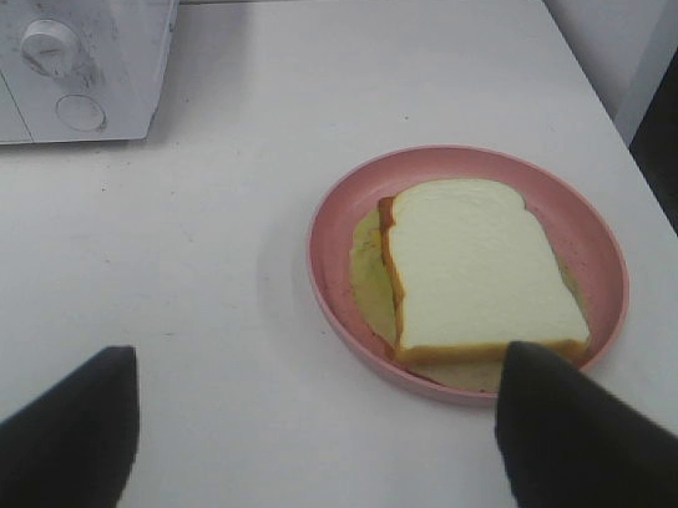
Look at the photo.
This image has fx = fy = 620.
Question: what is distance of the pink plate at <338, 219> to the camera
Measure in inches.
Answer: The pink plate at <338, 219> sits about 17.7 in away.

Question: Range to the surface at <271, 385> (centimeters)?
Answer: 38.1 cm from the camera.

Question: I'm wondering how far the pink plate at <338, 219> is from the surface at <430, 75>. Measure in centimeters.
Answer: The distance is about 22.0 cm.

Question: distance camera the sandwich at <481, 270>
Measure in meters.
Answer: The camera is 0.382 m from the sandwich at <481, 270>.

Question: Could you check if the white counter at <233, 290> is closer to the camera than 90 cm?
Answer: Yes.

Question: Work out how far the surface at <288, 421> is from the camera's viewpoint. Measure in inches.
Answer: Roughly 14.4 in from the viewpoint.

